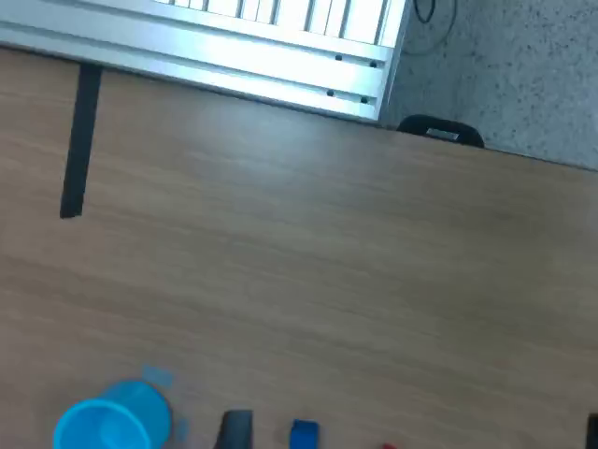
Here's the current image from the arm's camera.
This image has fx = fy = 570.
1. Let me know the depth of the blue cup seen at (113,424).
61.7 cm
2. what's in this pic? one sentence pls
A wrist-camera view looking down at a wood-grain tabletop with a slatted metal frame at the top edge and a few objects, including a blue cup, along the bottom.
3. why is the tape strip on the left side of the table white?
It's not white, it's black.
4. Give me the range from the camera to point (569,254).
53.0 cm
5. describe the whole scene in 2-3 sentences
A brown wood-grain surface fills most of the view, with a strip of black tape on the left and a silver slatted metal frame across the top left. A speckled grey floor shows at the top right, next to a black piece at the table edge. Along the bottom there's a blue cup, a dark object, a small blue block and a bit of something red, partly cut off.
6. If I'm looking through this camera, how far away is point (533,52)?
117.5 cm
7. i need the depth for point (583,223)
52.5 cm
